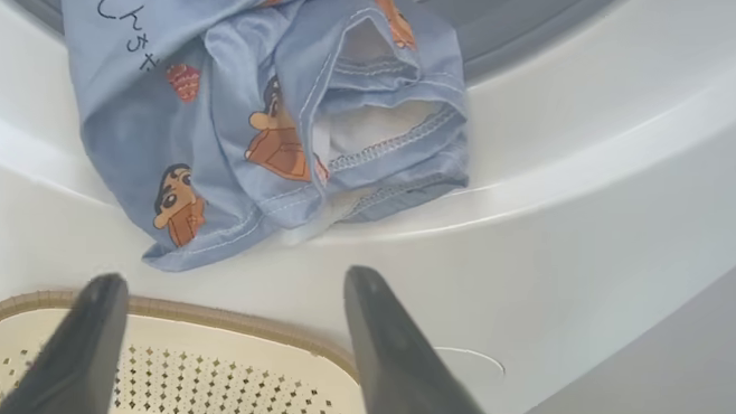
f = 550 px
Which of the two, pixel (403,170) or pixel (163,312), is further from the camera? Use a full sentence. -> Of the pair pixel (403,170) and pixel (163,312), the one farther out is pixel (163,312).
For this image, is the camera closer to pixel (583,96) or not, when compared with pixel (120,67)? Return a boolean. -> false
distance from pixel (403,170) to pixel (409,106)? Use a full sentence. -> Taking depth into account, pixel (403,170) and pixel (409,106) are 0.027 m apart.
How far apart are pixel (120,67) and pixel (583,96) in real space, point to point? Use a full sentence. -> From pixel (120,67) to pixel (583,96) it is 0.188 m.
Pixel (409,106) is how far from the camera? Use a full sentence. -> Measured from the camera, pixel (409,106) is 0.228 m away.
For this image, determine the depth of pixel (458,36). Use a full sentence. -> In this image, the depth of pixel (458,36) is roughly 0.233 m.
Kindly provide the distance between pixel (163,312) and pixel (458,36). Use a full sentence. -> Measured in 3D, the distance from pixel (163,312) to pixel (458,36) is 0.242 m.
